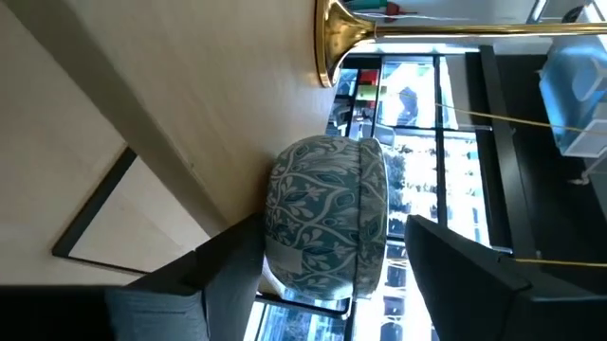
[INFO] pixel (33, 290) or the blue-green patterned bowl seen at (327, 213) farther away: The blue-green patterned bowl seen at (327, 213)
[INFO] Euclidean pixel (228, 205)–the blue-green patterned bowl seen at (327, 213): 0.030 m
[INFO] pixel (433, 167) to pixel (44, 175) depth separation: 2.970 m
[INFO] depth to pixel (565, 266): 2.466 m
